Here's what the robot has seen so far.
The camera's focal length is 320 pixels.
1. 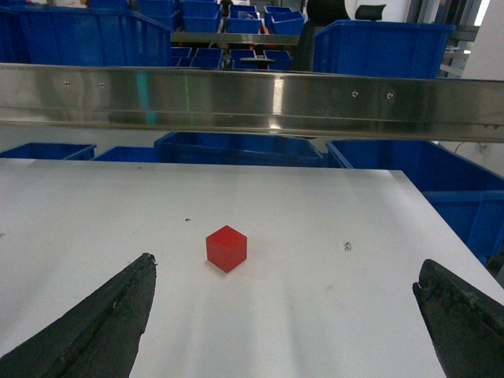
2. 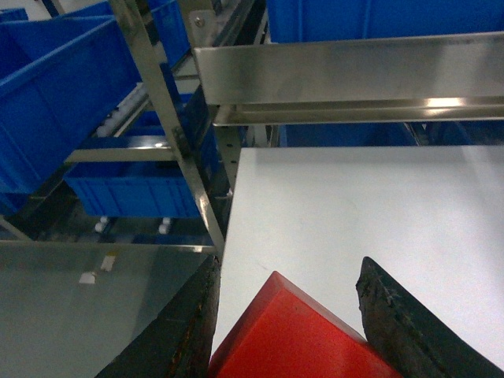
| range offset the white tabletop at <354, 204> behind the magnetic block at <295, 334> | 13.7 inches |
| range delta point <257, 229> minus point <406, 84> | 2.5 inches |
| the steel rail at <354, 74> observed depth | 13.6 inches |
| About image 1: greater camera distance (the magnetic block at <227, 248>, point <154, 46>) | point <154, 46> |
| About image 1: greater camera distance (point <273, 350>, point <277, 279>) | point <277, 279> |
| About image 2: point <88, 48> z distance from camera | 25.8 inches |
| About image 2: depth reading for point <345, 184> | 17.3 inches |
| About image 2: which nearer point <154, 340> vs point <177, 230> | point <154, 340> |
